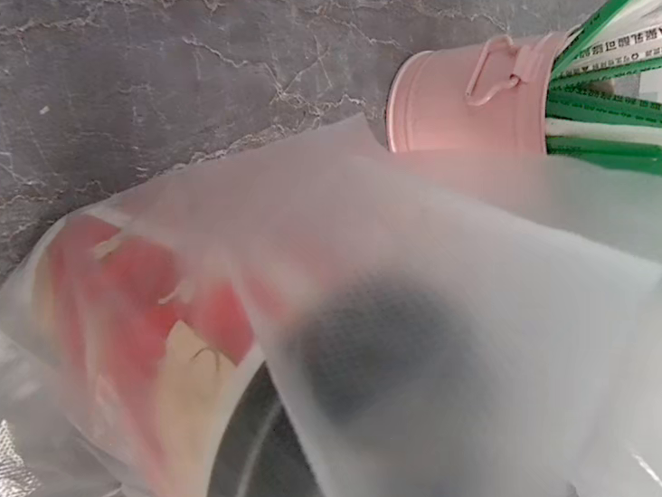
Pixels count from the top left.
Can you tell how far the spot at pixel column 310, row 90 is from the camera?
0.348 m.
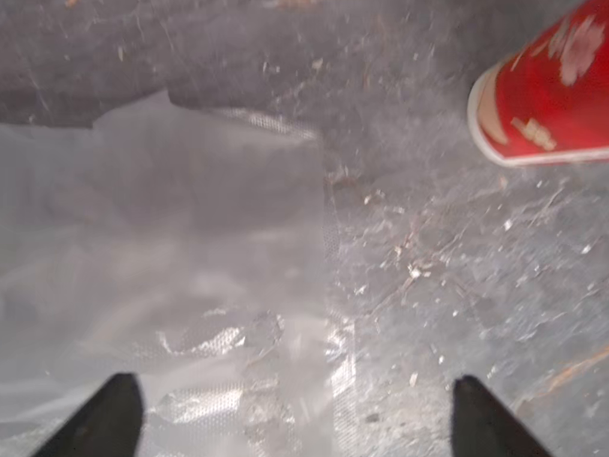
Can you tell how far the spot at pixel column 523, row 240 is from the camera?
0.245 m.
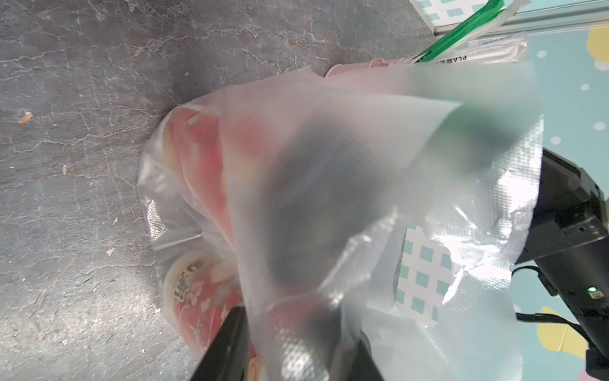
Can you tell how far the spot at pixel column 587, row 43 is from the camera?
0.575 m.
